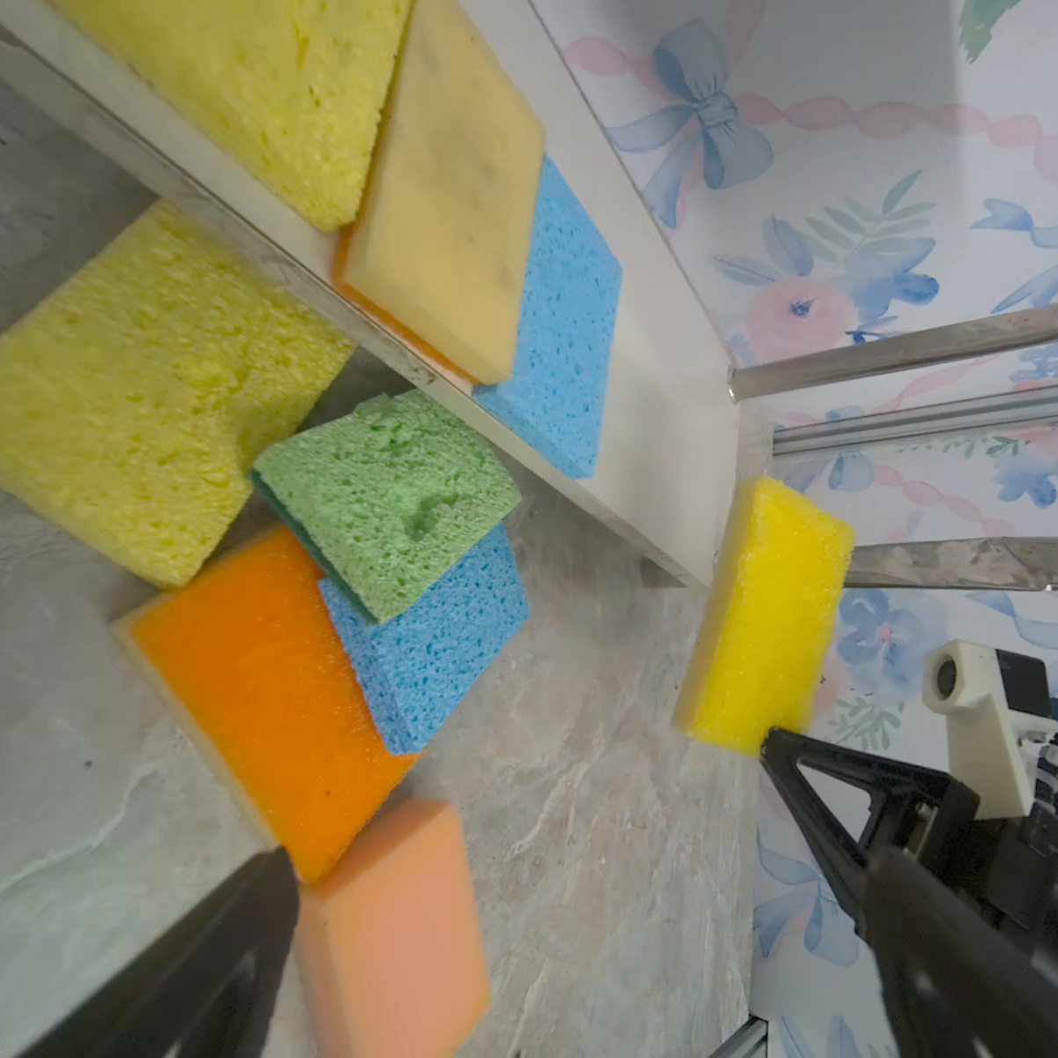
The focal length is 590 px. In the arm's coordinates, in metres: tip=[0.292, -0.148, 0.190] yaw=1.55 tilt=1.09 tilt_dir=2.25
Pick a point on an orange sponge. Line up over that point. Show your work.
Orange sponge: pixel (235, 641)
Going straight down, the gripper lands at: (111, 760)
Gap right in the picture ≈ 0.025 m
Gap up in the picture ≈ 0.036 m
Picture right, in the arm's axes = (cos(yaw), sin(yaw)) = (cos(1.55), sin(1.55)) = (0.021, 1.000)
Picture up, in the arm's axes = (-sin(yaw), cos(yaw)) = (-1.000, 0.021)
Move = gap right × picture right + gap up × picture up = 0.025 × (0.021, 1.000) + 0.036 × (-1.000, 0.021) = (-0.035, 0.026) m
Target = tip + move = (0.292, -0.148) + (-0.035, 0.026) = (0.257, -0.122) m
Distance to move = √((-0.035)² + 0.026²) = 0.044 m
Already lined up (within 0.02 m)? 0.044 ≥ 0.02, so no
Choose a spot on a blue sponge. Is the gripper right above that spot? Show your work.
Blue sponge: pixel (547, 402)
Going straight down, the gripper lands at: (111, 760)
Gap right in the picture ≈ 0.121 m
Gap up in the picture ≈ 0.134 m
Picture right, in the arm's axes = (cos(yaw), sin(yaw)) = (cos(1.55), sin(1.55)) = (0.021, 1.000)
Picture up, in the arm's axes = (-sin(yaw), cos(yaw)) = (-1.000, 0.021)
Move = gap right × picture right + gap up × picture up = 0.121 × (0.021, 1.000) + 0.134 × (-1.000, 0.021) = (-0.131, 0.124) m
Target = tip + move = (0.292, -0.148) + (-0.131, 0.124) = (0.161, -0.024) m
Distance to move = √((-0.131)² + 0.124²) = 0.180 m
Lined up (within 0.02 m)? 0.180 ≥ 0.02, so no
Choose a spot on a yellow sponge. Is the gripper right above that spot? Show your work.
Yellow sponge: pixel (764, 637)
Going straight down, the gripper lands at: (111, 760)
Gap right in the picture ≈ 0.199 m
Gap up in the picture ≈ 0.036 m
Picture right, in the arm's axes = (cos(yaw), sin(yaw)) = (cos(1.55), sin(1.55)) = (0.021, 1.000)
Picture up, in the arm's axes = (-sin(yaw), cos(yaw)) = (-1.000, 0.021)
Move = gap right × picture right + gap up × picture up = 0.199 × (0.021, 1.000) + 0.036 × (-1.000, 0.021) = (-0.032, 0.200) m
Target = tip + move = (0.292, -0.148) + (-0.032, 0.200) = (0.260, 0.052) m
Distance to move = √((-0.032)² + 0.200²) = 0.203 m
Lined up (within 0.02 m)? 0.203 ≥ 0.02, so no
